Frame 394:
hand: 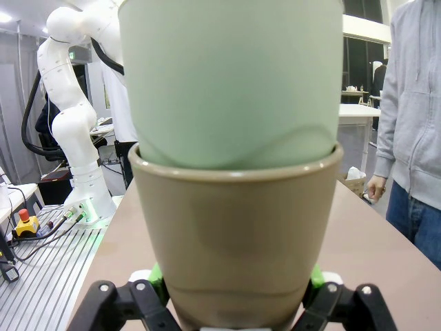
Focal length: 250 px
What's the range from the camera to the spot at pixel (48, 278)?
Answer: ~58.9cm
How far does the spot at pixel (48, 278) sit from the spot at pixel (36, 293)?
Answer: ~6.9cm
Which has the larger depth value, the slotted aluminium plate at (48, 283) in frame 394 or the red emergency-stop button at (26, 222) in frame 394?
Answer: the red emergency-stop button
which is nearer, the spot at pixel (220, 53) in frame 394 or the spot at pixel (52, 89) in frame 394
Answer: the spot at pixel (220, 53) in frame 394
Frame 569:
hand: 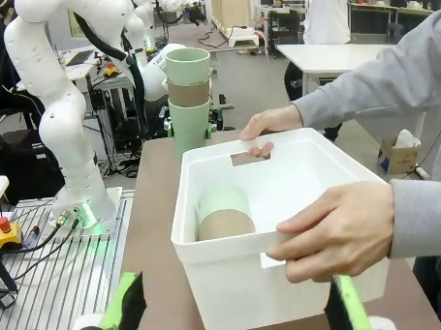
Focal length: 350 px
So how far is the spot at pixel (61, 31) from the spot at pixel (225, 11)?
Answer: ~192.8cm
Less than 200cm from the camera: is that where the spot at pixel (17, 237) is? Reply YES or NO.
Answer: YES
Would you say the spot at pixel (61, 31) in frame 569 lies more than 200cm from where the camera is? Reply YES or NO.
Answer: YES
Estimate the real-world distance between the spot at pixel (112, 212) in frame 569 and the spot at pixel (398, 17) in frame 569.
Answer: ~523.6cm
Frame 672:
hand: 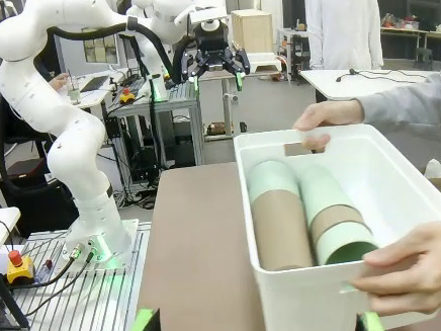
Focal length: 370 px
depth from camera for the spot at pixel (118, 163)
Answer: ~252.6cm
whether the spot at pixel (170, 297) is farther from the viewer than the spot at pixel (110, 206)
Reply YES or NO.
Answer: NO
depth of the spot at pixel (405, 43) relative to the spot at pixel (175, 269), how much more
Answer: ~390.5cm
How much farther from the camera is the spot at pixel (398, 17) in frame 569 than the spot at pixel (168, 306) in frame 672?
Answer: 390.3cm
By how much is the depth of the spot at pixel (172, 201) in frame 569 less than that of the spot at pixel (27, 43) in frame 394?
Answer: 179.6cm
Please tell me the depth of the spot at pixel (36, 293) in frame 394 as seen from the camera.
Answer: ~52.5cm
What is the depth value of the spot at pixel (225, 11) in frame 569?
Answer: ~222.3cm
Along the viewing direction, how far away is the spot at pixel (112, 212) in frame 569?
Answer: ~109.4cm
